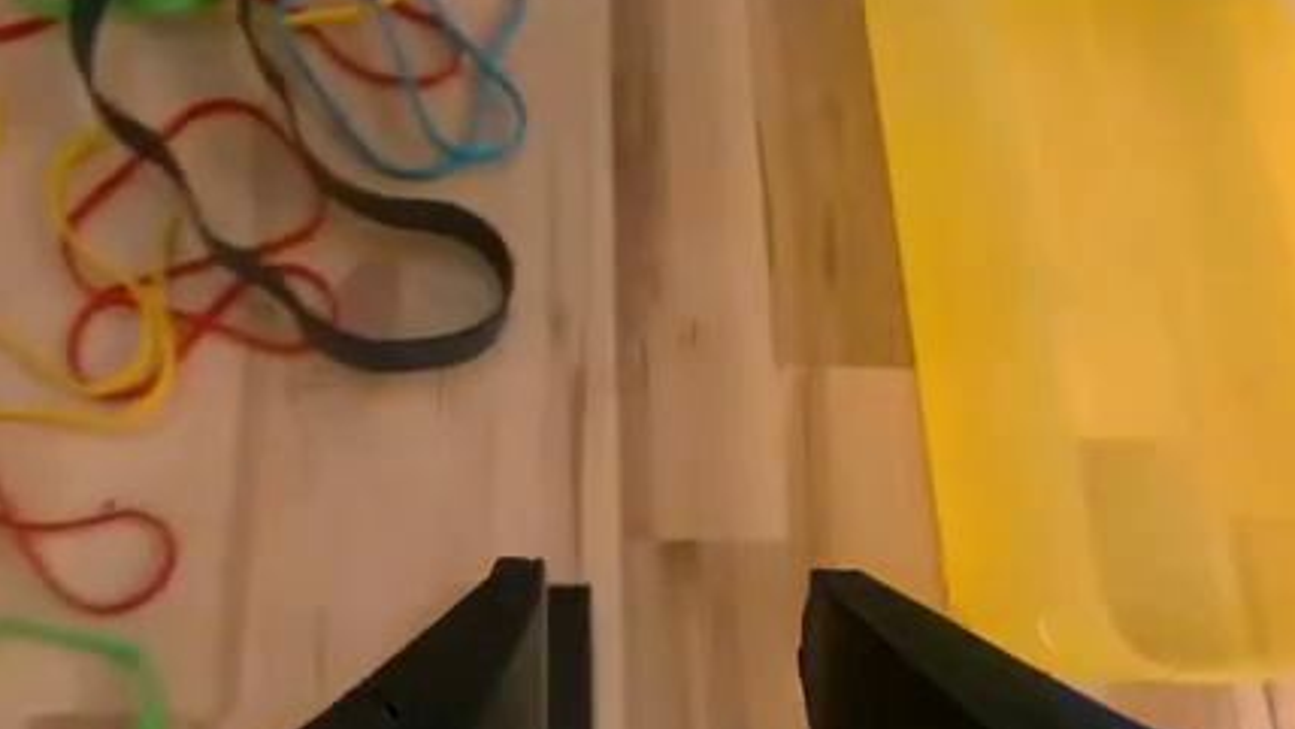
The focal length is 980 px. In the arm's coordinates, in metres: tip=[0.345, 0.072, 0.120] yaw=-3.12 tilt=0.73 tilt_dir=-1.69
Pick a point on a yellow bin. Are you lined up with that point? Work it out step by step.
Yellow bin: pixel (1211, 65)
Where the gripper would land, going straight down: (569, 699)
Offset right in the picture ≈ 0.219 m
Offset up in the picture ≈ 0.209 m
Picture right, in the arm's axes = (cos(yaw), sin(yaw)) = (cos(-3.12), sin(-3.12)) = (-1.000, -0.022)
Picture up, in the arm's axes = (-sin(yaw), cos(yaw)) = (0.022, -1.000)
Move = offset right × picture right + offset up × picture up = 0.219 × (-1.000, -0.022) + 0.209 × (0.022, -1.000) = (-0.214, -0.214) m
Target = tip + move = (0.345, 0.072) + (-0.214, -0.214) = (0.131, -0.142) m
Length of the move = √((-0.214)² + (-0.214)²) = 0.303 m
Lined up (within 0.02 m)? 0.303 ≥ 0.02, so no
